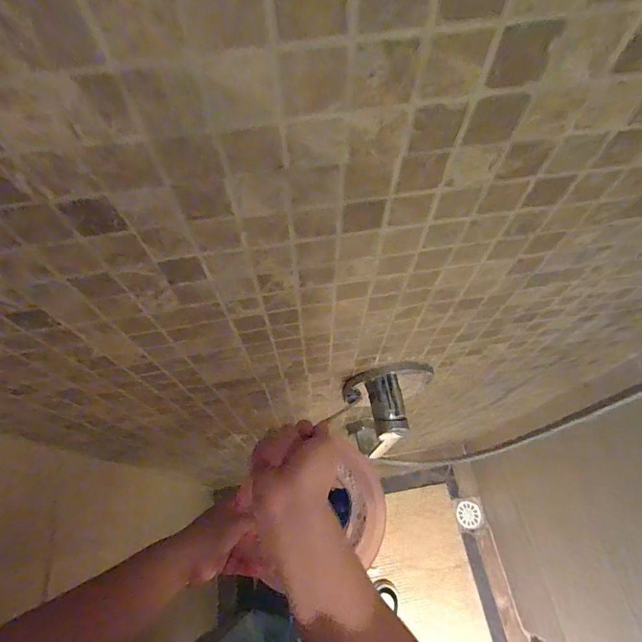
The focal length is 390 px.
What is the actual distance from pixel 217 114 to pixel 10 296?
7.14 inches

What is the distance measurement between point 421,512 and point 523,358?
38.84 inches

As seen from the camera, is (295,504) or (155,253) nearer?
(155,253)

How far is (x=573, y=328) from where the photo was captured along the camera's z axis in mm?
463

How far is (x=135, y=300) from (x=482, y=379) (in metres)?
0.521

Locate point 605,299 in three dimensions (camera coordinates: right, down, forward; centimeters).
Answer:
(28.9, -2.1, 39.6)

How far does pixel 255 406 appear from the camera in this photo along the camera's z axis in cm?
53.9

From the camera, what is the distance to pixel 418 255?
0.881ft

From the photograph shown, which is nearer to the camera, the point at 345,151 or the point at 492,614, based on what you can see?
the point at 345,151

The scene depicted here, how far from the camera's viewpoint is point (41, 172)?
0.546ft

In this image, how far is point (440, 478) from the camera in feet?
4.489

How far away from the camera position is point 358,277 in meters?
0.283

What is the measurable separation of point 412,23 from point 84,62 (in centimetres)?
11.4

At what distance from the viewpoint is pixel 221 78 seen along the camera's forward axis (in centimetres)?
14.4

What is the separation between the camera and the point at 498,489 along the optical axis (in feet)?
4.257

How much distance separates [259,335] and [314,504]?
17.2 centimetres

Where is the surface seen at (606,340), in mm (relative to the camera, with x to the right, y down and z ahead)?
(377, 25, 515)

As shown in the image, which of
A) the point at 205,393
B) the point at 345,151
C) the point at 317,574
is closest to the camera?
the point at 345,151

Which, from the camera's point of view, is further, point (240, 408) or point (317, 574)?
point (240, 408)

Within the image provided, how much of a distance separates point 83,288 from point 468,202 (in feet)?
0.783

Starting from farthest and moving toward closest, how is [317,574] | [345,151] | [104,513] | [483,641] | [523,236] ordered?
[483,641], [104,513], [317,574], [523,236], [345,151]

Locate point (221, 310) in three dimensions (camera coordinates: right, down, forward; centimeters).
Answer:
(-7.5, -0.8, 29.4)

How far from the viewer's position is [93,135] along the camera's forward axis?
0.514 ft
